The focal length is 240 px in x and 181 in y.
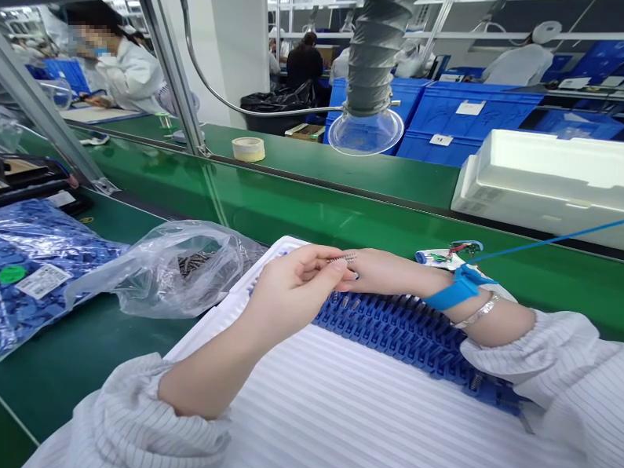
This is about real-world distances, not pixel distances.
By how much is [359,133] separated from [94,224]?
721mm

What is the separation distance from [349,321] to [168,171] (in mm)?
1858

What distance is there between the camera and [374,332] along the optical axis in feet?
0.996

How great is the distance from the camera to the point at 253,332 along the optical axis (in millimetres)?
169

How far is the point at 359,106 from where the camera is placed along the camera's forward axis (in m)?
0.504

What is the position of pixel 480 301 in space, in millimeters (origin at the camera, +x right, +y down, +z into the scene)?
(142, 77, 228)

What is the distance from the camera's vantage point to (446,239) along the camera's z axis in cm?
74.5

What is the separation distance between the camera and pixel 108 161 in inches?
36.97

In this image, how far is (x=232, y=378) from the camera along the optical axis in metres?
0.173

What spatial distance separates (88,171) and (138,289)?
48.5 cm

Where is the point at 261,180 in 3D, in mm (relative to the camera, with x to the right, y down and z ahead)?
(-192, -259, 872)

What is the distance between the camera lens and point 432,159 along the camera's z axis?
69.00 inches

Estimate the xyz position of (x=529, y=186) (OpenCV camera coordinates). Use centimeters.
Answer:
(40.9, -12.1, 52.3)

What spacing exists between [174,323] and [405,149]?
74.68 inches

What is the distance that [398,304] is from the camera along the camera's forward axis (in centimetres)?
33.0

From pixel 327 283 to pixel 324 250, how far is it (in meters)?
0.039

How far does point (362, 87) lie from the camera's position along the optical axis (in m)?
0.447
